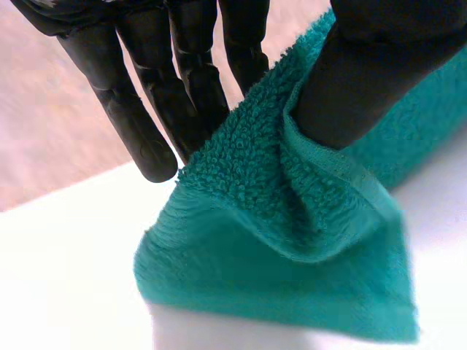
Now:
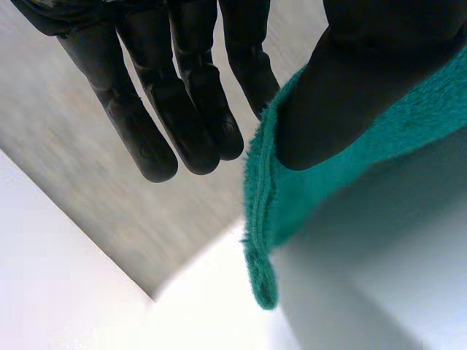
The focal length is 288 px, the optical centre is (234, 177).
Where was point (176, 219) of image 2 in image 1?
[23, 155]
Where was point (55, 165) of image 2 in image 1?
out of view
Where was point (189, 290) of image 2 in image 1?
[4, 228]
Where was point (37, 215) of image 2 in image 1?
out of view
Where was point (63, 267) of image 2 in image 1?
out of view
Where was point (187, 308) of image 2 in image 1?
out of view
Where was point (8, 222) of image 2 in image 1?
out of view
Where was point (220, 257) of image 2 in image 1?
[53, 205]
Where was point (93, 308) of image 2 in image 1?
out of view
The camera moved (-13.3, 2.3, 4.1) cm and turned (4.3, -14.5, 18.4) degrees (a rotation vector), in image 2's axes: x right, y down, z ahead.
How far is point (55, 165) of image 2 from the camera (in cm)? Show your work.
Same point in image 1: out of view, so can't triangulate
Estimated depth ≈ 58.5 cm
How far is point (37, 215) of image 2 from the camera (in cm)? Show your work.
Same point in image 1: out of view, so can't triangulate
Estimated depth ≈ 53.0 cm
